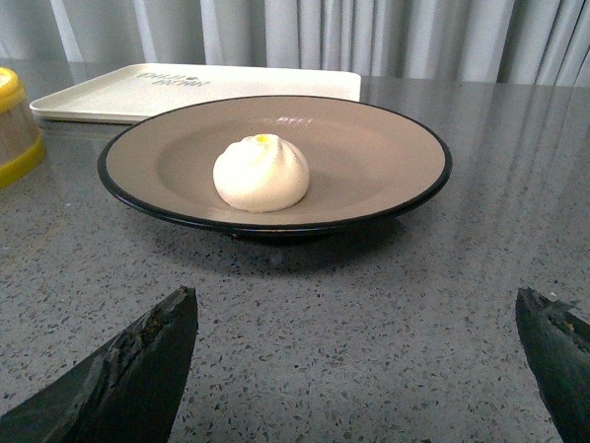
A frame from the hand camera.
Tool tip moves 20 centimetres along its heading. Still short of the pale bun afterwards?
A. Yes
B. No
B.
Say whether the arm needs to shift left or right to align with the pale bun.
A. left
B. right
A.
